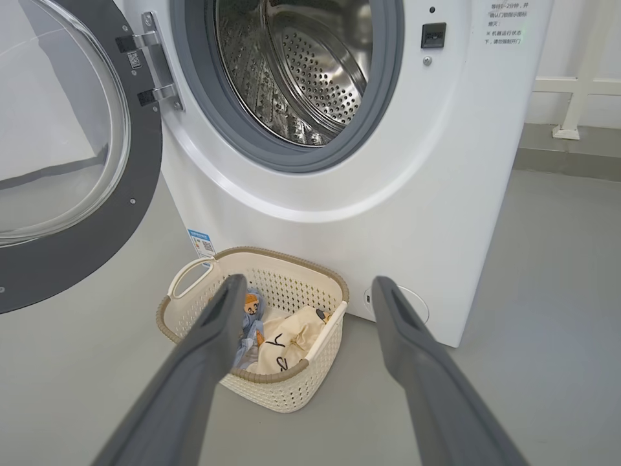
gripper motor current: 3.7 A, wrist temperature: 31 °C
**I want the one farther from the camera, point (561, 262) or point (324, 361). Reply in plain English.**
Ranking point (561, 262) and point (324, 361) by depth, the farther comes out as point (561, 262).

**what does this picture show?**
a white front-loading washing machine with its door open, and a cream basket with some cloth items in it on the grey floor in front.

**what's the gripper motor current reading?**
the gripper motor current is 3.7 A.

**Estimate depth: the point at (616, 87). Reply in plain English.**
From the lens, the point at (616, 87) is about 82.2 centimeters away.

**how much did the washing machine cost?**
i can't tell the price of the washing machine from a photo.

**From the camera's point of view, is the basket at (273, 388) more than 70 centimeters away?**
no

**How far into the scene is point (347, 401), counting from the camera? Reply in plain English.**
The camera is separated from point (347, 401) by 46.9 centimeters.

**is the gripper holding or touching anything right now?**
no, the gripper's fingers are open and don't seem to be holding anything.

